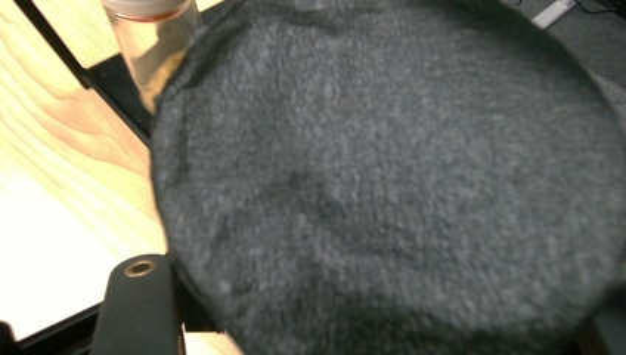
> What is the true 3D distance from pixel (71, 243) to pixel (174, 43) in mm? Answer in JSON.
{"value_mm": 178}
> Estimate the extra distance from the camera to pixel (67, 90) compared with pixel (71, 243). Answer in mm. Answer in JSON.
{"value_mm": 72}
> Could you work out the distance between pixel (25, 114) and pixel (36, 204) in mm? Answer in JSON.
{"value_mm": 104}
> Compute the depth of pixel (50, 126) in camera coordinates. Answer in mm. Answer in JSON.
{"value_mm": 305}
> What's the depth of pixel (67, 96) in this frame in mm? Answer in JSON.
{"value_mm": 324}
> What depth does the camera see pixel (36, 204) at in mm? Answer in JSON.
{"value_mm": 268}
> I want to know how far pixel (25, 114) is from the camera. Answer in mm. Answer in JSON.
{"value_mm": 309}
